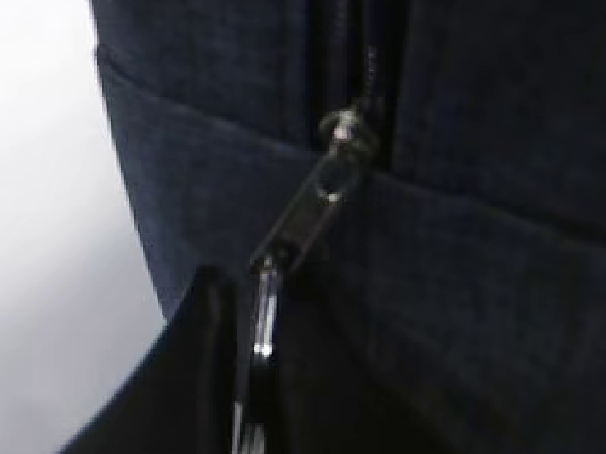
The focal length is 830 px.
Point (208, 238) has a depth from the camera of 5 inches.
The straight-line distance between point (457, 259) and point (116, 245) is 6 inches.
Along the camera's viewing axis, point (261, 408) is 4 inches out.
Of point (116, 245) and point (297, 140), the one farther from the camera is point (116, 245).
